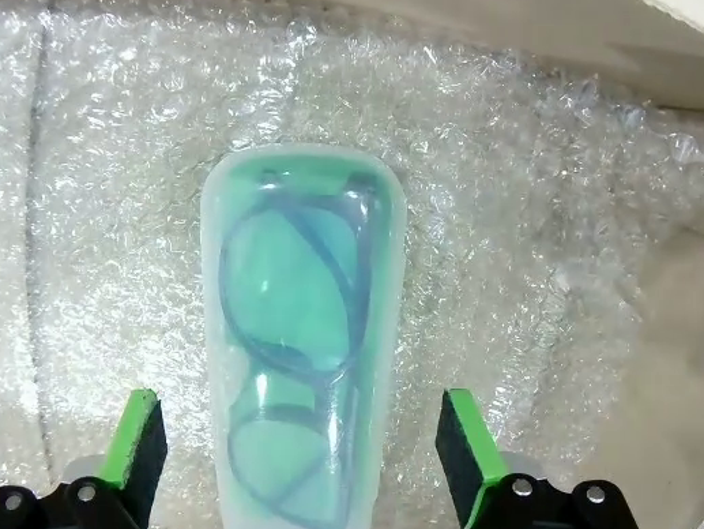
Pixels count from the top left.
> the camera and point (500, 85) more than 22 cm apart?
no
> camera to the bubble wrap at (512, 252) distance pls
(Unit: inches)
6.7 in
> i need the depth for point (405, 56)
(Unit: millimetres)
148 mm
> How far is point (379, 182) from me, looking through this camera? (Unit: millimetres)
144 mm
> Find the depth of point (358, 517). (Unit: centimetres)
17.4 cm
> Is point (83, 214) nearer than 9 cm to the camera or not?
no
